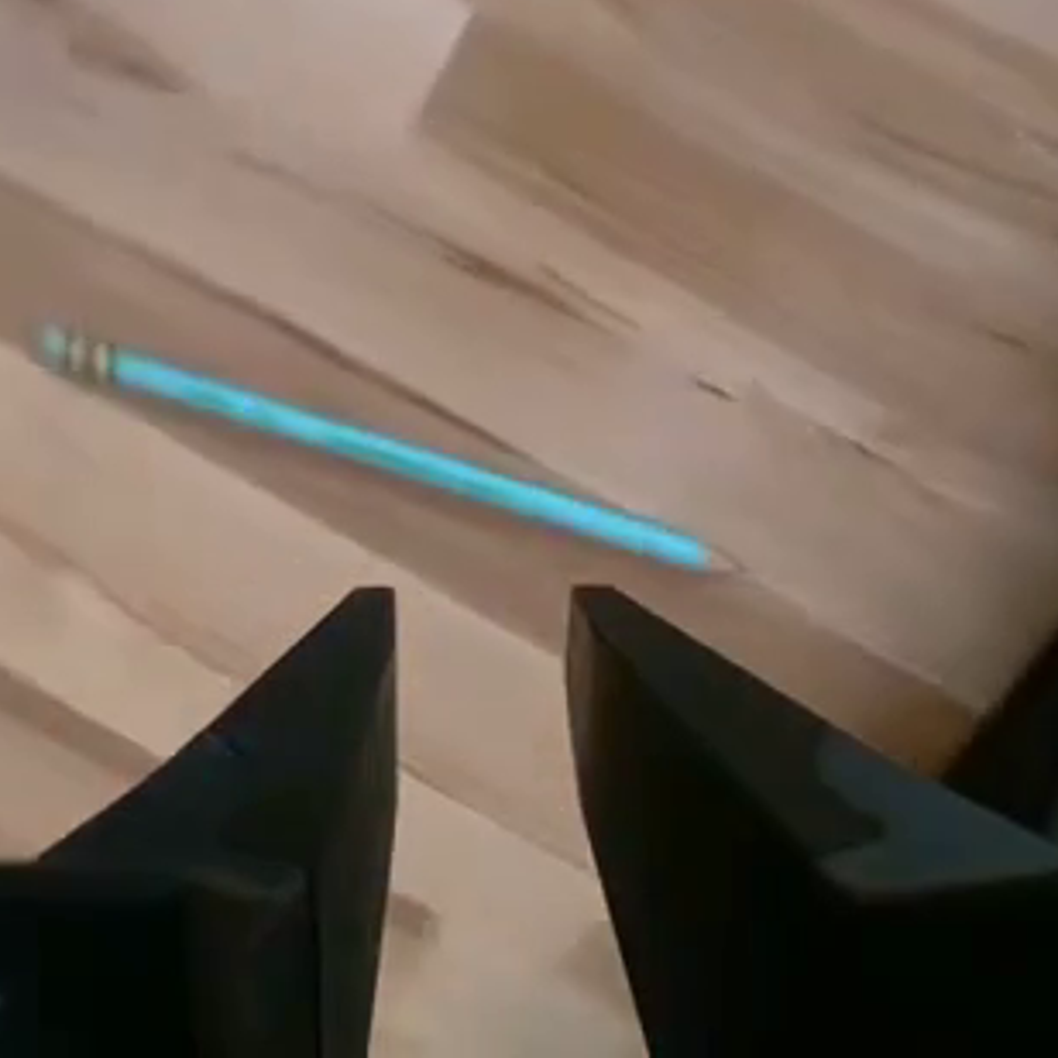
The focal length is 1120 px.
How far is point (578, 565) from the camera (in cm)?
29.8
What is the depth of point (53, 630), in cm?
32.4
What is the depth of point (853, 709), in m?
0.300
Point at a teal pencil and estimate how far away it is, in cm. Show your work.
Position in the image: (369, 444)
Edge pixels: (37, 343), (709, 555)
Size in the image = sqrt((709 - 37)**2 + (555 - 343)**2) = 705 px
Physical size ~ 18.8 cm
Distance from the camera = focal length * physical size / size in the image = 1120 * 18.8 / 705 = 29.9 cm
